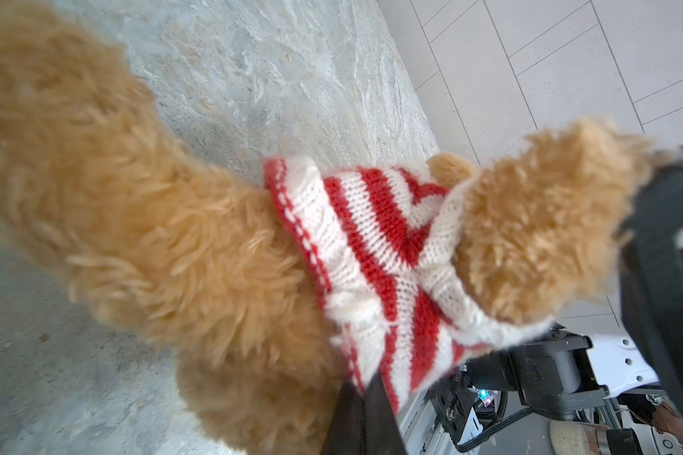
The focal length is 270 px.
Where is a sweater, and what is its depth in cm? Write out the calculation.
Position in the image: (366, 236)
Endpoints: (318, 294), (461, 216)
Apparent span = √((461 - 318)² + (294 - 216)²) = 163 px
Real span ≈ 4.8 cm
Depth = focal length · real span / apparent span = 270 · 4.8 / 163 = 8.0 cm
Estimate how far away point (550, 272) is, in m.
0.072
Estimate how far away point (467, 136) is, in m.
0.626
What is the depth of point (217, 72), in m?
0.268
